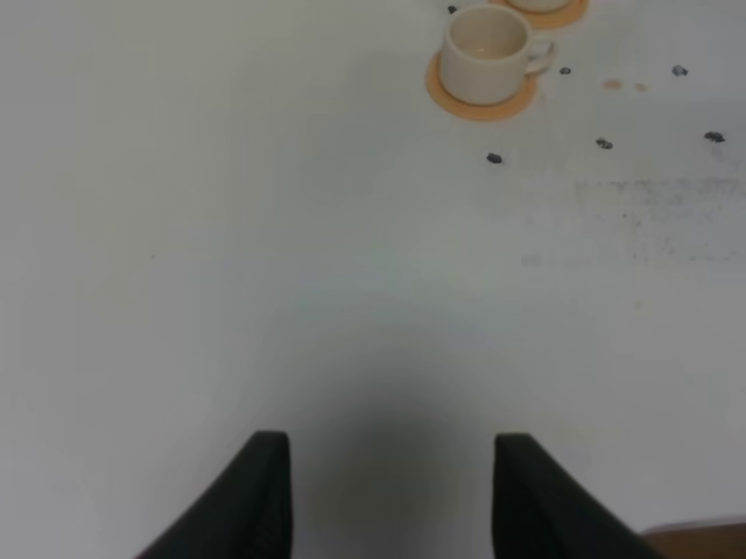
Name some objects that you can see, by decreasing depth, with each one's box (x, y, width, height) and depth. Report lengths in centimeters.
- white cup: [439, 5, 118, 100], 48.2 cm
- round orange coaster: [425, 52, 112, 70], 47.5 cm

